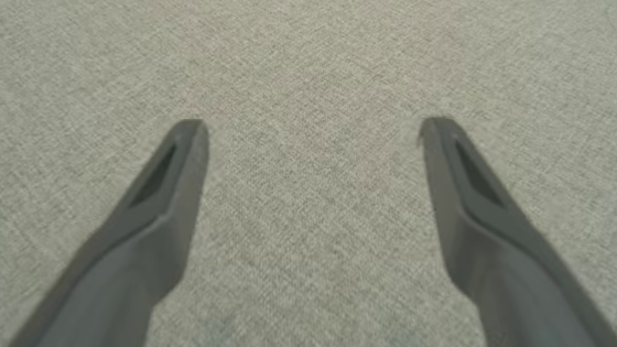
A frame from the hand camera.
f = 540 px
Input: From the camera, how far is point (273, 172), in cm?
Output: 17.2 cm
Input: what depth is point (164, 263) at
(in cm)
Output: 8.1 cm
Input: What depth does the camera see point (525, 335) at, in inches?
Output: 2.8 in
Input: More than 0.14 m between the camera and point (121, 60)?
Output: Yes
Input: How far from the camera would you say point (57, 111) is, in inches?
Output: 7.3 in
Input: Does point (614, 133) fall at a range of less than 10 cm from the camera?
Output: No
